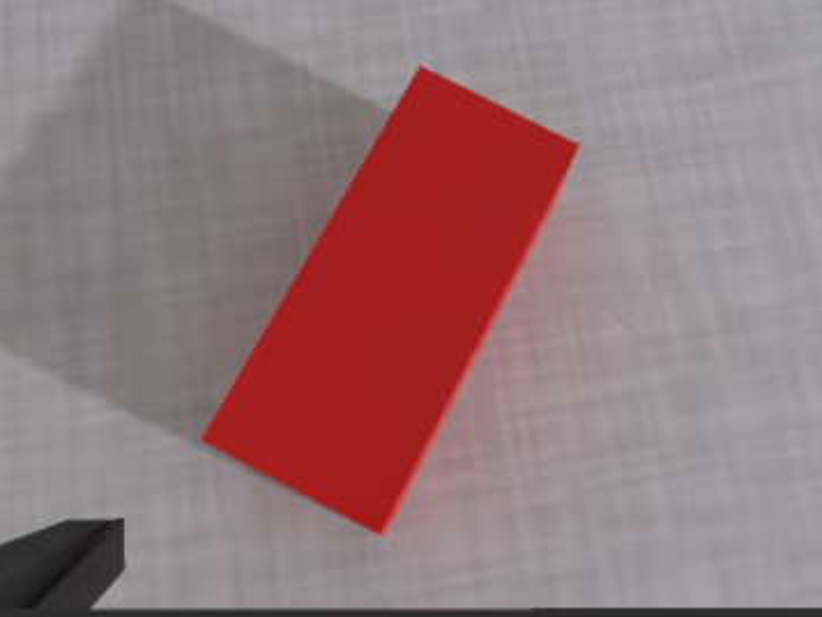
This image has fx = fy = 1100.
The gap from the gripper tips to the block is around 3.9 in.
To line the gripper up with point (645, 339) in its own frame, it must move 0.1 in up.
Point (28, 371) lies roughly 6.6 in from the fingertips.
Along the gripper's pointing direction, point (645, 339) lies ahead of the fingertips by 5.3 in.
